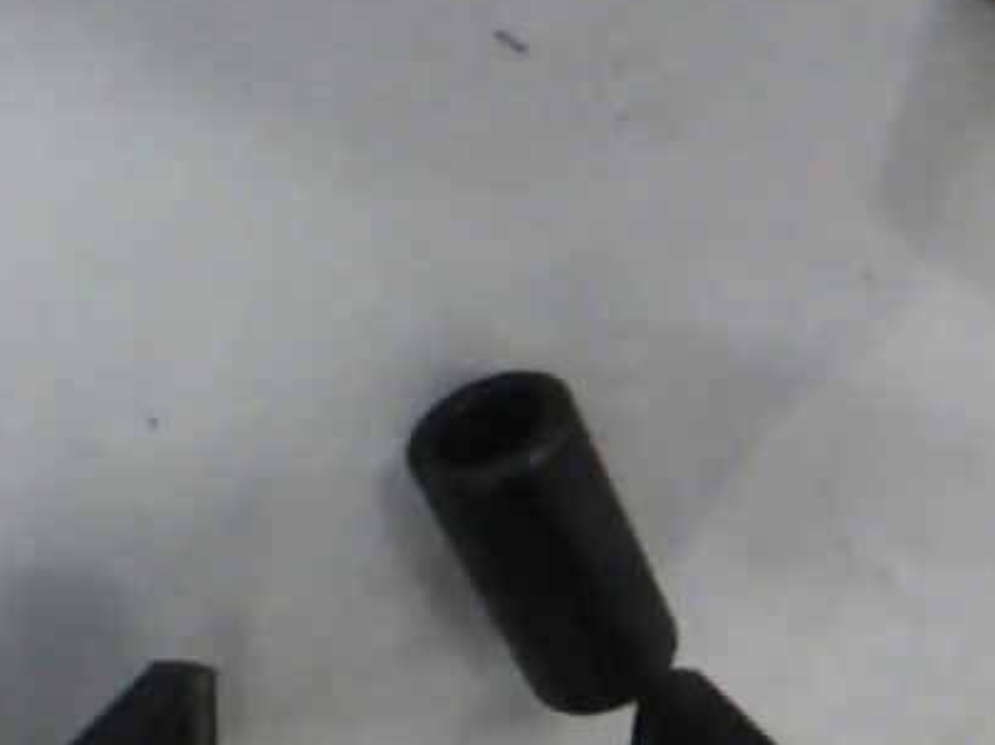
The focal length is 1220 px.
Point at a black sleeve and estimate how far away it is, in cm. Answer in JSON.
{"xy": [540, 540], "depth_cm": 11.8}
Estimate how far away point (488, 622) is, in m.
0.140
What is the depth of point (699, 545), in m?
0.147
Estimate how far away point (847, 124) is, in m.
0.132
